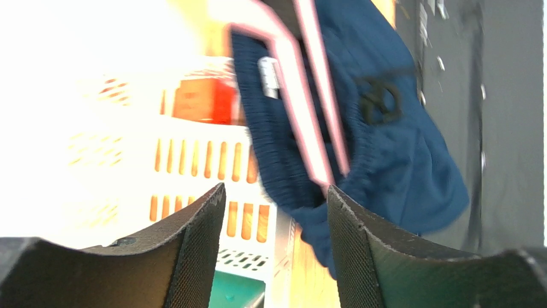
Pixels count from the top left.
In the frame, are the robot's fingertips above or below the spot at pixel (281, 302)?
Above

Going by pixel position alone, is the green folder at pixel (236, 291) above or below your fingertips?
Below

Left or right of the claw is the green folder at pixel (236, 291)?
Left

